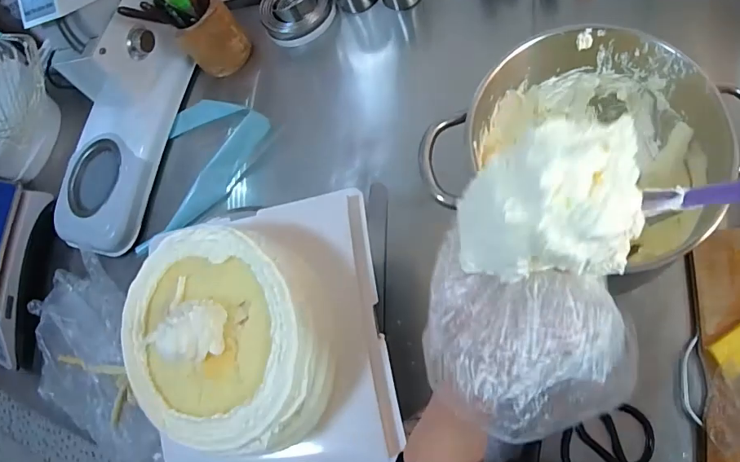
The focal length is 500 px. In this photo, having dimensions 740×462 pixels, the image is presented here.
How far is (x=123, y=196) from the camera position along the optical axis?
28.77 inches

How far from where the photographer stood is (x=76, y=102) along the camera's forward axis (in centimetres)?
89.9

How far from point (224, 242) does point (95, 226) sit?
1.437 feet

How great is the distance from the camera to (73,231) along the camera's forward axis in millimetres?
750

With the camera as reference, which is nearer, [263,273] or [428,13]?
[263,273]

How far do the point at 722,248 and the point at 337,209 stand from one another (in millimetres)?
435

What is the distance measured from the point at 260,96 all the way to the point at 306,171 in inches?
8.52

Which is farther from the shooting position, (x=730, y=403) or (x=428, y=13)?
(x=428, y=13)

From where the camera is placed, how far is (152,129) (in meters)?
0.763

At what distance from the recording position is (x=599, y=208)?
195 millimetres

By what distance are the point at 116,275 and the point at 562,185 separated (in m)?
0.717

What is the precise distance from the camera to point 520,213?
213 millimetres

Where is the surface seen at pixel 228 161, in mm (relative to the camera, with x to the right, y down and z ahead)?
(-206, -94, 699)

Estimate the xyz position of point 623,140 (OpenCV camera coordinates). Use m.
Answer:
(0.113, -0.040, 0.203)

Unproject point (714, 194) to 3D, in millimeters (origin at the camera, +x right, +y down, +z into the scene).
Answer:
(176, -15, 215)

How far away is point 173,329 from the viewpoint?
0.385 metres

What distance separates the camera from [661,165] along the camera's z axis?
476 mm

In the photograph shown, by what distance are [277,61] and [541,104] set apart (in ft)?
1.751

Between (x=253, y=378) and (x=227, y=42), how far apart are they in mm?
552

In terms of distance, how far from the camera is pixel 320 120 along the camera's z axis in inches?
38.57
